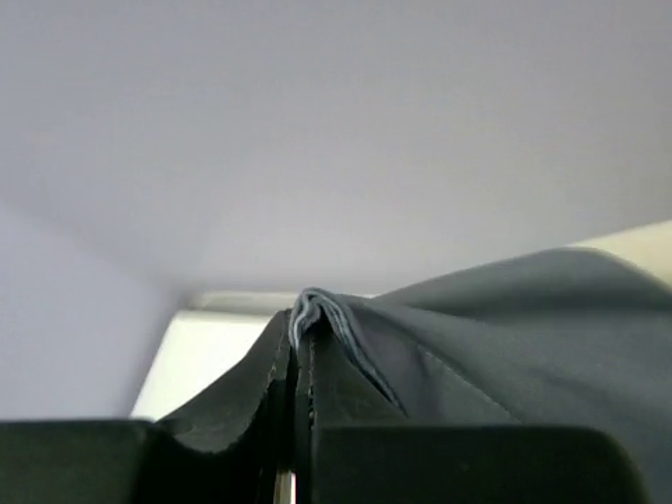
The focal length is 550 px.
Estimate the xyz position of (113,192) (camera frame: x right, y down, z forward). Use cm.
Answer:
(-22.5, -6.0, 54.9)

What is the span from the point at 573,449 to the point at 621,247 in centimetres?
38.3

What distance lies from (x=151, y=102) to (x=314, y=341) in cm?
28.7

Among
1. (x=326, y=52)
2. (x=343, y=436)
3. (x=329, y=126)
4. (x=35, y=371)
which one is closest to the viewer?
(x=343, y=436)

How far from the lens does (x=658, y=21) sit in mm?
186

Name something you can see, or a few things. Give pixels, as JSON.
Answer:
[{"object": "dark blue cloth placemat", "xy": [501, 329]}]

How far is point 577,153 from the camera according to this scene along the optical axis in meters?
0.264

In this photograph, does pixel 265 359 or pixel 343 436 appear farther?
pixel 265 359

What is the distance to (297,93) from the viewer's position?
291 mm

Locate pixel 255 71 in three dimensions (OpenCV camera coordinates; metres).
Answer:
(-0.042, -0.094, 0.285)

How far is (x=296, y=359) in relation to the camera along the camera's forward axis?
10.4cm

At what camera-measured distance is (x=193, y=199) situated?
1.632 ft

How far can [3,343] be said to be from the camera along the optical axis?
2.538 ft

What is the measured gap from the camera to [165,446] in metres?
0.035

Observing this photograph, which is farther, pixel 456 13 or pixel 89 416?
pixel 89 416

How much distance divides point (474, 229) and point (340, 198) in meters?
0.095

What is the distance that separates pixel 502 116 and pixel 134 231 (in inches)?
20.55

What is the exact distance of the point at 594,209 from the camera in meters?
0.304
